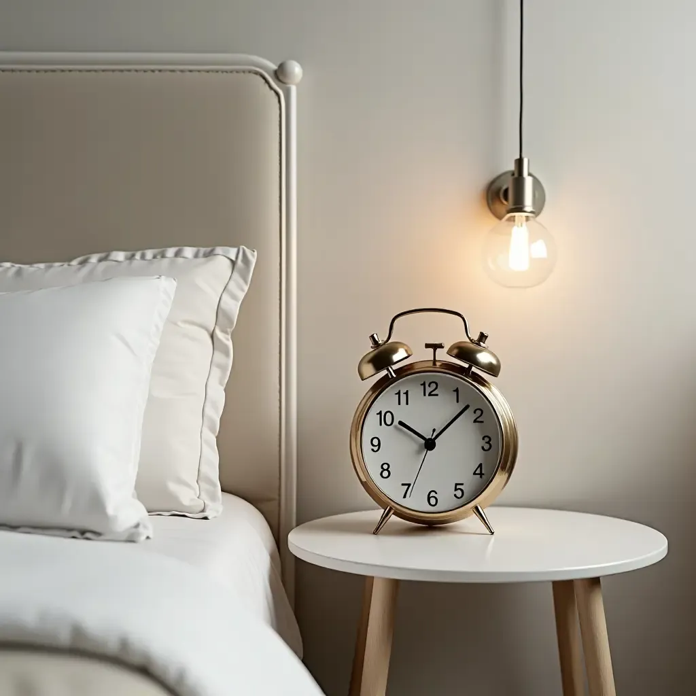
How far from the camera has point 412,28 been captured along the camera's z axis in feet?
5.25

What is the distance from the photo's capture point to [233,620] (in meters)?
0.72

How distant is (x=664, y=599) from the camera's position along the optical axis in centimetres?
158

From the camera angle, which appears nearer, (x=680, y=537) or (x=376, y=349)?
(x=376, y=349)

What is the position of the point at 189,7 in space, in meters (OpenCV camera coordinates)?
(-0.32, -0.68, 1.60)

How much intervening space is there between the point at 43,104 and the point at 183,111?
0.27 meters

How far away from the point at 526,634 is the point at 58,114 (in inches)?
53.5

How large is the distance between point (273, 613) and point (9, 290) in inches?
27.2

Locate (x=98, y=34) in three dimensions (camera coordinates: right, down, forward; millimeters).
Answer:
(-494, -622, 1596)

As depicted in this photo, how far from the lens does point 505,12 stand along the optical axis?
63.0 inches

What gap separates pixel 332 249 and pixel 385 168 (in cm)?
19

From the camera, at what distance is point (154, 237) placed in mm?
1551

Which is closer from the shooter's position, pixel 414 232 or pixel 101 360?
pixel 101 360

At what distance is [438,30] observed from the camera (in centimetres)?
160

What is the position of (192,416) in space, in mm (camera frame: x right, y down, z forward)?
(-264, 116, 1367)

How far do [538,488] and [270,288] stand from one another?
654mm

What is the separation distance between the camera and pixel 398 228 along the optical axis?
1590 millimetres

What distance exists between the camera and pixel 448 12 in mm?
1601

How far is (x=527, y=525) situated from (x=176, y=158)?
943 millimetres

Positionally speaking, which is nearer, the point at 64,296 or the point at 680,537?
the point at 64,296

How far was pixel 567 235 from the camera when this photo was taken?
1.60 meters
